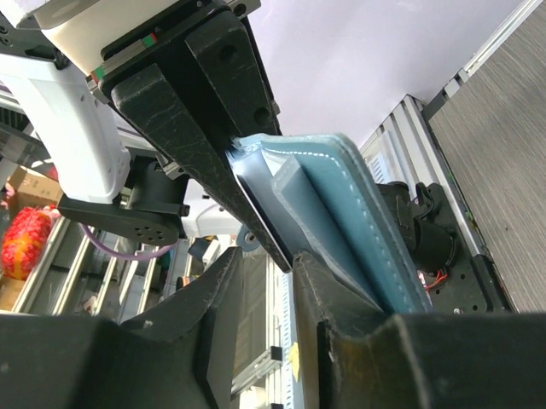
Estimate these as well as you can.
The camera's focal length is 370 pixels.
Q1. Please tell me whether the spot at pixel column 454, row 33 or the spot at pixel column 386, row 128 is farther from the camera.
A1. The spot at pixel column 386, row 128 sits farther back.

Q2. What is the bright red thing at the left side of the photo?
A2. It looks like a red mesh or patterned bag with something inside, next to a cardboard box.

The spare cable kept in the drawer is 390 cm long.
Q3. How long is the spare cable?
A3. 390 cm

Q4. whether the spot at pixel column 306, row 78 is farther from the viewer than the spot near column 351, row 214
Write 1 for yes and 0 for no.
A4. 1

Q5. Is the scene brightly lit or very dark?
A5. Brightly lit

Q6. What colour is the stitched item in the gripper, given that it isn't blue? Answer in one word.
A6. Blue

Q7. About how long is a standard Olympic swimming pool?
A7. A standard Olympic swimming pool is 50 metres long.

